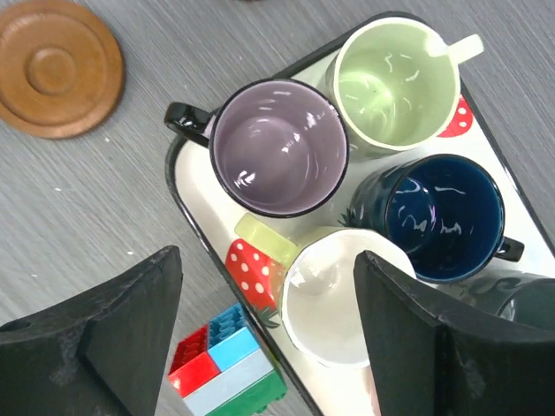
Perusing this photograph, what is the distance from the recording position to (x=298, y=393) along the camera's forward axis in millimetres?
337

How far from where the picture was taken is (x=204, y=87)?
323 mm

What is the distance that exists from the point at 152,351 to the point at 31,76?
28.3 centimetres

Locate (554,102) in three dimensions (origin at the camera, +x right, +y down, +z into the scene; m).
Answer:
(0.268, -0.102, 0.368)

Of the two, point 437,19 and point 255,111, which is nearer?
point 255,111

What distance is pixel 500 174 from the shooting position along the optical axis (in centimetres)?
35.2

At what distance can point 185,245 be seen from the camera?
1.058 feet

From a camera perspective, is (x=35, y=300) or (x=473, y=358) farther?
(x=35, y=300)

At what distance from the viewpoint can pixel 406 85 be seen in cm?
30.3

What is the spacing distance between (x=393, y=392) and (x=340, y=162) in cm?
16.8

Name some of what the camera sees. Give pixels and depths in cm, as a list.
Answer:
- strawberry-print tray [200, 208]: 32.1 cm
- mauve cup [279, 149]: 31.6 cm

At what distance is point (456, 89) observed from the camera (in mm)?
258

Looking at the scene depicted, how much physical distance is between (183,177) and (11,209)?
14.0 centimetres

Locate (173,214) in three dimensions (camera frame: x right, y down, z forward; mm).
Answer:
(-87, 5, 321)

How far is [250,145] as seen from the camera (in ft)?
1.07

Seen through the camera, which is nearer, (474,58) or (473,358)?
(473,358)

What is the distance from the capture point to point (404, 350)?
0.10m

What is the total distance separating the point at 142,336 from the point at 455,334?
0.262 ft
